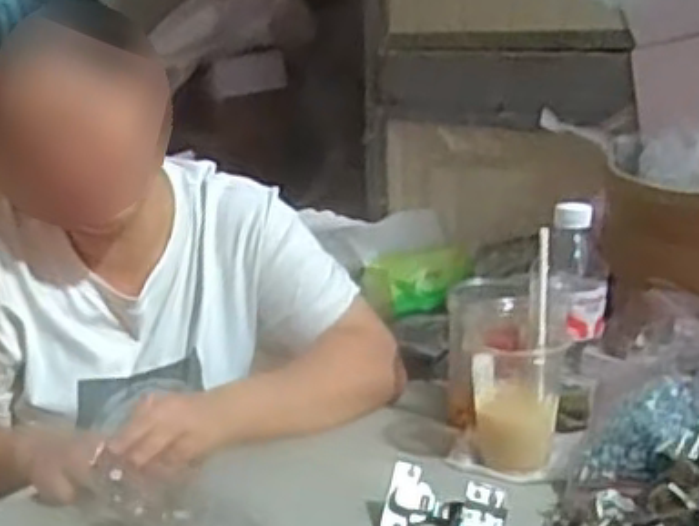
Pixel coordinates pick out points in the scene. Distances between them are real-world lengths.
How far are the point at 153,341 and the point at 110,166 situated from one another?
7.72 inches

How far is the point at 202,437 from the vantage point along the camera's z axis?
91.7cm

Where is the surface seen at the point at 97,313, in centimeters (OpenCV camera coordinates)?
(-26.6, 5.3, 108.3)

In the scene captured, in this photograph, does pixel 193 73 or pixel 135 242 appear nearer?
pixel 135 242

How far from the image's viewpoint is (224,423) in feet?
3.103

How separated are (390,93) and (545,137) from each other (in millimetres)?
306

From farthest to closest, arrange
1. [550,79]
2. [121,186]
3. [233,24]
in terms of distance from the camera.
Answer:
[233,24]
[550,79]
[121,186]

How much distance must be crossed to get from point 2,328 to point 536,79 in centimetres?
81.4

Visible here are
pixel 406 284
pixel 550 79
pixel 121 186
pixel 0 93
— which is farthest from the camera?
pixel 550 79

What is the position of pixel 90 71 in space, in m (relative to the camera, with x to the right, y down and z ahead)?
(-0.249, -0.183, 1.002)

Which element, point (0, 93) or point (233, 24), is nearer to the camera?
point (0, 93)

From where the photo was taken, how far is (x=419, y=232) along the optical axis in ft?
4.592

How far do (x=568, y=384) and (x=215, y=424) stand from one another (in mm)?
330

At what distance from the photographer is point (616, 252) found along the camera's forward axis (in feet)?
3.591

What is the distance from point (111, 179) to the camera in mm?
1047

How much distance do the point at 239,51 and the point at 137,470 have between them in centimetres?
198.2

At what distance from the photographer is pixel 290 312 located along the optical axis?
1.107m

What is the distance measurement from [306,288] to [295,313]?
0.098 ft

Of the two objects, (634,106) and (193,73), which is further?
(193,73)

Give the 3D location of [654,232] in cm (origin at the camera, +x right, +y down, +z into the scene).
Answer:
(29.5, -2.8, 105.2)

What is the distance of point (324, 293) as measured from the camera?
3.571 ft

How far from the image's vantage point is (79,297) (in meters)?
1.075

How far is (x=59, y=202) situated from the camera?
1016 millimetres
